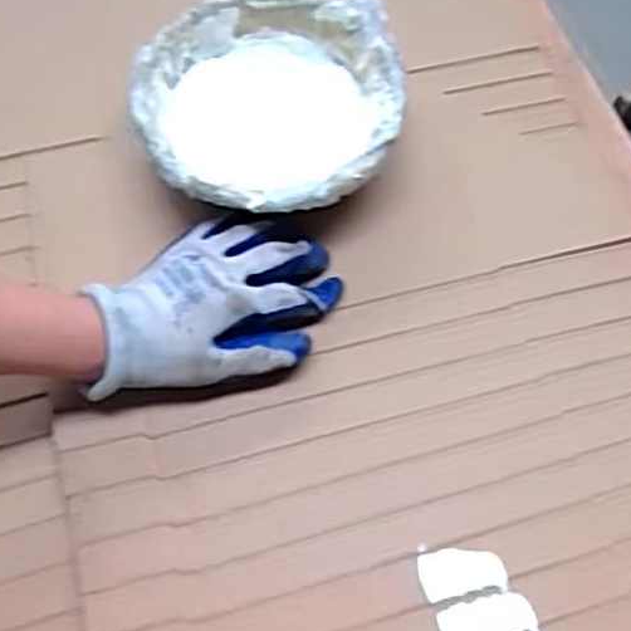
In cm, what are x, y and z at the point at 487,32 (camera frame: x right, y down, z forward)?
(15.1, -24.9, 70.2)

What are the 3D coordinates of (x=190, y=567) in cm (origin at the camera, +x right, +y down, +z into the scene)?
(-7.8, 15.1, 52.5)

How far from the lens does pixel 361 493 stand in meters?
0.542

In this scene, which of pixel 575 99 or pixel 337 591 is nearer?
pixel 337 591

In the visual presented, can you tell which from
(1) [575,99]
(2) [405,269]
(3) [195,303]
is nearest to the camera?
(3) [195,303]

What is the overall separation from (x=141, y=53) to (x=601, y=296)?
1.223ft

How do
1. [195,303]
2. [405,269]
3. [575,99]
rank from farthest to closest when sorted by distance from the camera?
1. [575,99]
2. [405,269]
3. [195,303]

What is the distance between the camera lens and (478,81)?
67.4cm

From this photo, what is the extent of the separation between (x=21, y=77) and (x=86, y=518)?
69.0 centimetres

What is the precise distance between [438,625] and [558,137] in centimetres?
38.1

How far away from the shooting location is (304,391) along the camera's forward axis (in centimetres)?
55.7

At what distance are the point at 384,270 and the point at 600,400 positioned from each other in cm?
16.7

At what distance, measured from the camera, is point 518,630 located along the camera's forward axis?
0.526 metres

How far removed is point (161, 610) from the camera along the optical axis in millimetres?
517

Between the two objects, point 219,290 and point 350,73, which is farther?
point 350,73

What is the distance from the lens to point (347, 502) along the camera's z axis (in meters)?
0.540

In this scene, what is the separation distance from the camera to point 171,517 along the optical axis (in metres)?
0.532

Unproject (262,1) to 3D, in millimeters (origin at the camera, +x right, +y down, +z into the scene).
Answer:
(-42, -244, 609)

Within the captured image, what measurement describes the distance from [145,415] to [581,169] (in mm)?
390

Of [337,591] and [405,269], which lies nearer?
[337,591]

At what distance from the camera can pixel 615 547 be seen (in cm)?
54.8

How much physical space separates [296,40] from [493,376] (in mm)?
296

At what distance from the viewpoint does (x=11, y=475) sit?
0.550 meters
